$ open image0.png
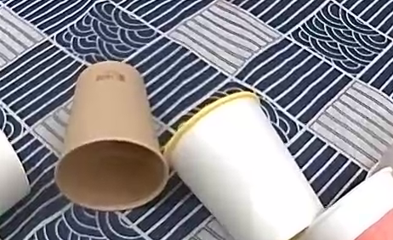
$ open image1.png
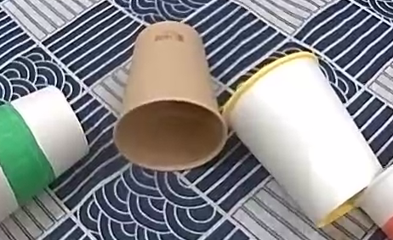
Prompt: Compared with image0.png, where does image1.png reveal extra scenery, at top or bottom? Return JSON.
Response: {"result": "bottom"}

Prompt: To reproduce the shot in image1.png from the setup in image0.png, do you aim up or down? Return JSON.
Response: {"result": "down"}

